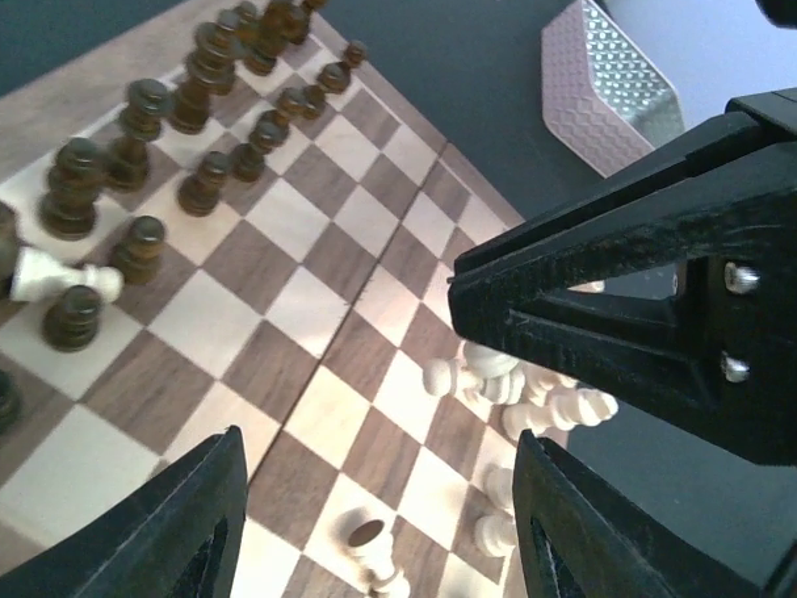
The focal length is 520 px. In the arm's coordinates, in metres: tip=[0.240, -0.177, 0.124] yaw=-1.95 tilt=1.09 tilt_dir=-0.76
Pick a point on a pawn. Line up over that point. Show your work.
Pawn: pixel (200, 191)
Spot straight below the gripper: (212, 508)
Gap right in the picture ≈ -0.029 m
Gap up in the picture ≈ 0.103 m
Picture right, in the arm's axes = (cos(yaw), sin(yaw)) = (cos(-1.95), sin(-1.95)) = (-0.370, -0.929)
Picture up, in the arm's axes = (-sin(yaw), cos(yaw)) = (0.929, -0.370)
Move = gap right · picture right + gap up · picture up = -0.029 · (-0.370, -0.929) + 0.103 · (0.929, -0.370) = (0.106, -0.011) m
New position = tip + move = (0.240, -0.177) + (0.106, -0.011) = (0.346, -0.188) m
Length of the move = √(0.106² + (-0.011)²) = 0.107 m
Lined up before moving (within 0.02 m)? 0.107 ≥ 0.02, so no
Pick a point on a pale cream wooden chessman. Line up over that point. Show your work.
Pale cream wooden chessman: pixel (584, 406)
Spot straight below the gripper: (212, 508)
Gap right in the picture ≈ 0.137 m
Gap up in the picture ≈ 0.047 m
Picture right, in the arm's axes = (cos(yaw), sin(yaw)) = (cos(-1.95), sin(-1.95)) = (-0.370, -0.929)
Picture up, in the arm's axes = (-sin(yaw), cos(yaw)) = (0.929, -0.370)
Move = gap right · picture right + gap up · picture up = 0.137 · (-0.370, -0.929) + 0.047 · (0.929, -0.370) = (-0.007, -0.145) m
New position = tip + move = (0.240, -0.177) + (-0.007, -0.145) = (0.233, -0.322) m
Length of the move = √((-0.007)² + (-0.145)²) = 0.145 m
Lined up before moving (within 0.02 m)? 0.145 ≥ 0.02, so no
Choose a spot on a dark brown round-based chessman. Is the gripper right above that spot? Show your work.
Dark brown round-based chessman: pixel (78, 176)
Spot straight below the gripper: (212, 508)
Gap right in the picture ≈ -0.065 m
Gap up in the picture ≈ 0.076 m
Picture right, in the arm's axes = (cos(yaw), sin(yaw)) = (cos(-1.95), sin(-1.95)) = (-0.370, -0.929)
Picture up, in the arm's axes = (-sin(yaw), cos(yaw)) = (0.929, -0.370)
Move = gap right · picture right + gap up · picture up = -0.065 · (-0.370, -0.929) + 0.076 · (0.929, -0.370) = (0.095, 0.032) m
New position = tip + move = (0.240, -0.177) + (0.095, 0.032) = (0.335, -0.145) m
Length of the move = √(0.095² + 0.032²) = 0.100 m
Lined up (within 0.02 m)? 0.100 ≥ 0.02, so no
